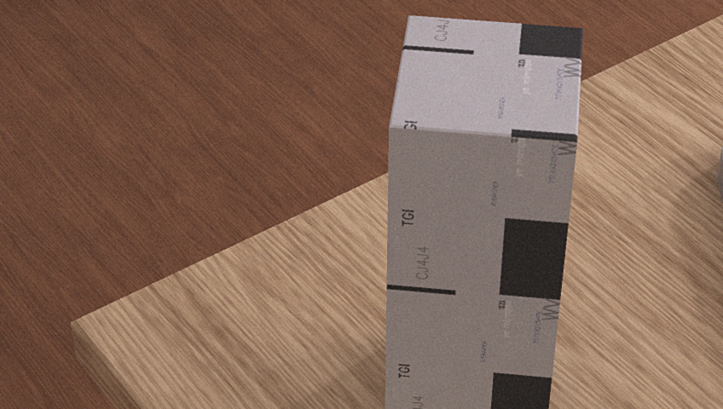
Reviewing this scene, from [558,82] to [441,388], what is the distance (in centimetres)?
15.3

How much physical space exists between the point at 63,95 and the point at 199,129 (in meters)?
0.17

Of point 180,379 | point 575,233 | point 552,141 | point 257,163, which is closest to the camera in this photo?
point 552,141

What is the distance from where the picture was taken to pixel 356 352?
0.84m

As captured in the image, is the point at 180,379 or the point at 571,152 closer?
the point at 571,152

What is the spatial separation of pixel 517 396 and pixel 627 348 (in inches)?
3.97

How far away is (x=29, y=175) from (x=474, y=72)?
1295 mm

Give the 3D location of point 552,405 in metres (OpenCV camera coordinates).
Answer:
(0.088, 0.092, 0.817)

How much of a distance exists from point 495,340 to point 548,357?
24 mm

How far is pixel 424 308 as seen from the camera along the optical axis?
734mm

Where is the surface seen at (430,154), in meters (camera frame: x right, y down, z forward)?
(0.027, -0.019, 0.678)

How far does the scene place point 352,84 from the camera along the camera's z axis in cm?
204.4

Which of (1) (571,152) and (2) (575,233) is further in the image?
(2) (575,233)

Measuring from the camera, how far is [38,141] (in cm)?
196.8

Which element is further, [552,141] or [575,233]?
[575,233]

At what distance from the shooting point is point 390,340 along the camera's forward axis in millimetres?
750

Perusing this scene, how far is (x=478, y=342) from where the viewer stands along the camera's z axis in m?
0.74

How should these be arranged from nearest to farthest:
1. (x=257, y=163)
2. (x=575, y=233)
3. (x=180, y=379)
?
(x=180, y=379) < (x=575, y=233) < (x=257, y=163)

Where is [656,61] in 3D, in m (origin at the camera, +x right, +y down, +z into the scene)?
(0.168, -0.081, 1.009)

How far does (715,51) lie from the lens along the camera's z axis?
101.6cm

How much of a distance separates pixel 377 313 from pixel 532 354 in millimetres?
133

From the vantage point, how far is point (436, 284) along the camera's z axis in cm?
72.4

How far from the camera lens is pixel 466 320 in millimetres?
736
